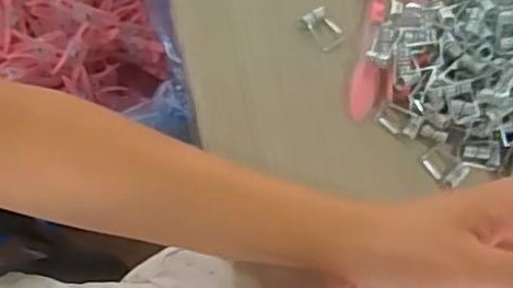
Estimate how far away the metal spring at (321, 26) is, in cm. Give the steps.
Edge pixels: (308, 11), (336, 47)
Actual size ≈ 2.6 cm
Size in the image = √((336 - 308)² + (47 - 11)²) = 46 px
Focal length ≈ 650 px
Depth = focal length × actual size / size in the image = 650 × 2.6 / 46 = 36.7 cm
